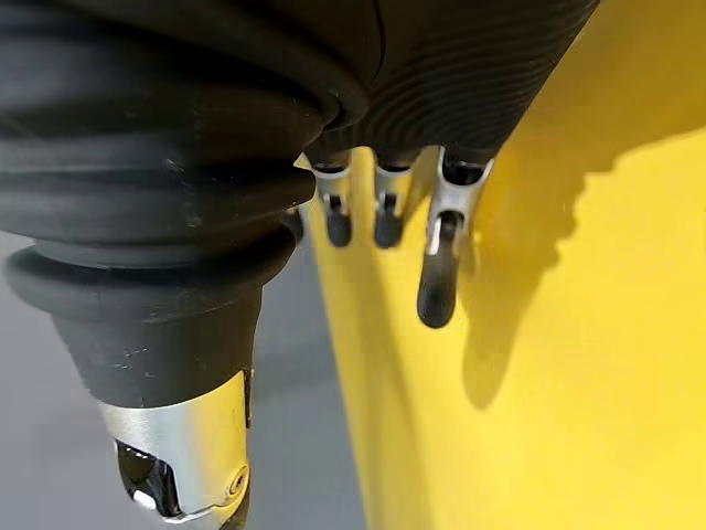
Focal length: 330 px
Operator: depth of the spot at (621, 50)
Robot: Maybe 10.3 centimeters.
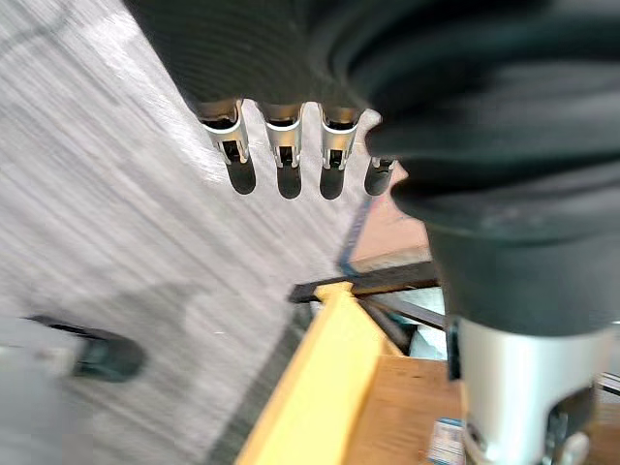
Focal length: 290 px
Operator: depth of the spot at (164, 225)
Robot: Maybe 54.9 centimeters.
